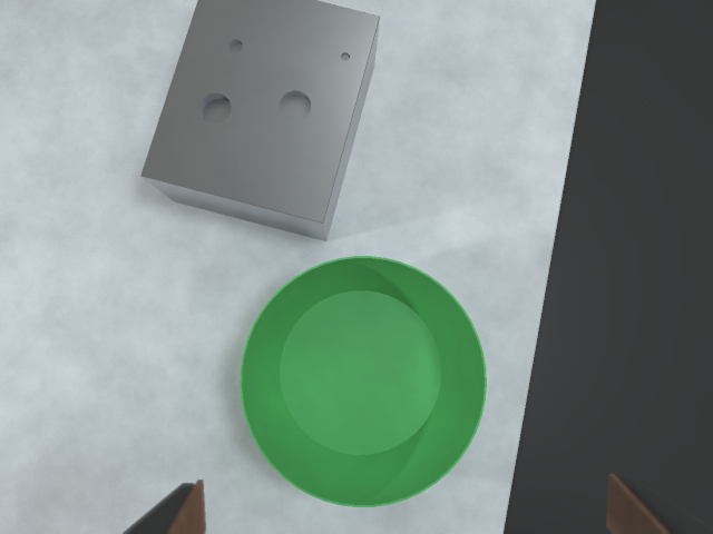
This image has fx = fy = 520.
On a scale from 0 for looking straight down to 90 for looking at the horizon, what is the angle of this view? 7°
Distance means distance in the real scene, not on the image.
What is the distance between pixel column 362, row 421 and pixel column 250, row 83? 28.9 cm
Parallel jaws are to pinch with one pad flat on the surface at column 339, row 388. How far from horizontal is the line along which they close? 90°
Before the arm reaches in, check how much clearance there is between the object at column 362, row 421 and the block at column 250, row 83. 2.8 cm
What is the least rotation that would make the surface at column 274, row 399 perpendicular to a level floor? 22°
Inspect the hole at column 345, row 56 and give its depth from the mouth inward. 0.3 cm
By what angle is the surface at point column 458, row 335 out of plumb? 15°
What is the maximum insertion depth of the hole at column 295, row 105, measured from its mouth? 0.7 cm
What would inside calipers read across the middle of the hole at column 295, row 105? 2.5 cm
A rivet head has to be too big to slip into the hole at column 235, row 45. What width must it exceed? 1.1 cm
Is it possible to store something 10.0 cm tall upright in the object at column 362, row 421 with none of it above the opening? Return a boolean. False
